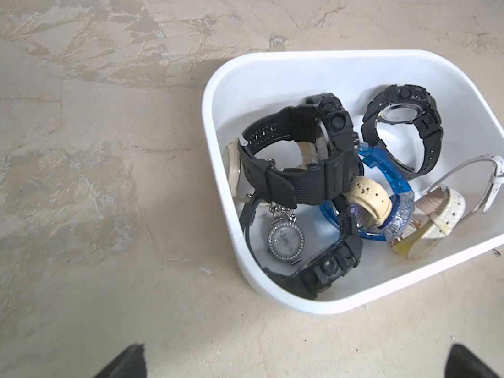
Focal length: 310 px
narrower than 10 inches, the storage box at (265, 81)? Yes.
For my depth test, please say which of the storage box at (265, 81) and the black watch at (338, 259) is the farther object. The storage box.
Checking: how far is the black-strapped watch at (405, 104) from my camera right now? Approximately 10.7 inches.
